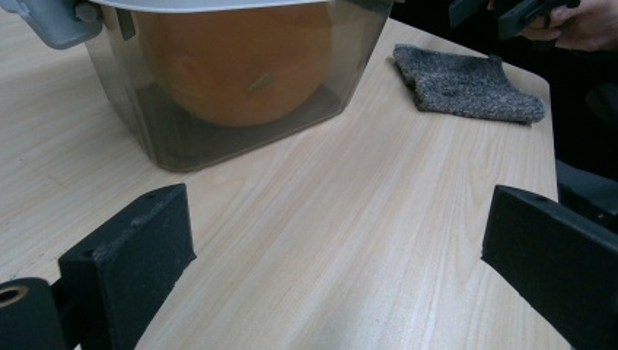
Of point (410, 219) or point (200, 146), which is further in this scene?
point (410, 219)

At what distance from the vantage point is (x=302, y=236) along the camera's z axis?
211mm

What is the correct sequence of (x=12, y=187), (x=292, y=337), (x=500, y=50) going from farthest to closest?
(x=500, y=50), (x=12, y=187), (x=292, y=337)

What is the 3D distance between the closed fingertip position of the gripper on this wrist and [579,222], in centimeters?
6.7

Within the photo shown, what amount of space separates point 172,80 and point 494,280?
0.24m

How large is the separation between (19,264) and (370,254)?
0.655 ft

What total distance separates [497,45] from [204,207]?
0.65 m

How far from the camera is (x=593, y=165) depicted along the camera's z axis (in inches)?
43.89

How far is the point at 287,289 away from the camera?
0.18 meters

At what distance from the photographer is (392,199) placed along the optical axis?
0.25m

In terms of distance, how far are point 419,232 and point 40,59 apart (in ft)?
1.21

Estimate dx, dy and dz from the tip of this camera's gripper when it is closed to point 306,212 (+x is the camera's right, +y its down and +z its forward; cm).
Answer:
(-1.1, 1.9, 11.2)

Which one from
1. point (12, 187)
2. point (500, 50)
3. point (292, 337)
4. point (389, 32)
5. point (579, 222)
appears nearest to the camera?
point (579, 222)

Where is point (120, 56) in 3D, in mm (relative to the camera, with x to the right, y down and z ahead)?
(-94, -59, 156)

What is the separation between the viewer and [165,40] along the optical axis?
14.8 centimetres

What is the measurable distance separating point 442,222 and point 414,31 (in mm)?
391

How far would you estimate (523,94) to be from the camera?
15.20 inches

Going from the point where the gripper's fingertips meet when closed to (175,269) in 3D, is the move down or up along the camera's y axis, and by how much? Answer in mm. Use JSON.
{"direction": "down", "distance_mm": 17}

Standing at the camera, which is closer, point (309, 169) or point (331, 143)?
point (309, 169)

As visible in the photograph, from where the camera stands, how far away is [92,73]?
291 millimetres

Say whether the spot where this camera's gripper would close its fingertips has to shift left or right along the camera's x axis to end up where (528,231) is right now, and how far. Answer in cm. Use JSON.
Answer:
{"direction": "right", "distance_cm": 4.5}

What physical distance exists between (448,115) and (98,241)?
14.11 inches

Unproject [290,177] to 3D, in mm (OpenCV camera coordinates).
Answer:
(-14, 1, 246)

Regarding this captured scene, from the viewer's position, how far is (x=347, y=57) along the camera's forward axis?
0.836 feet

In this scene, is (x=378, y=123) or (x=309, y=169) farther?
(x=378, y=123)

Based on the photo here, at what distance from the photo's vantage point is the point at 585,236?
6.4 cm

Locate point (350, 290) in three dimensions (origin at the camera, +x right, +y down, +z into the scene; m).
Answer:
(0.025, 0.070, 0.190)
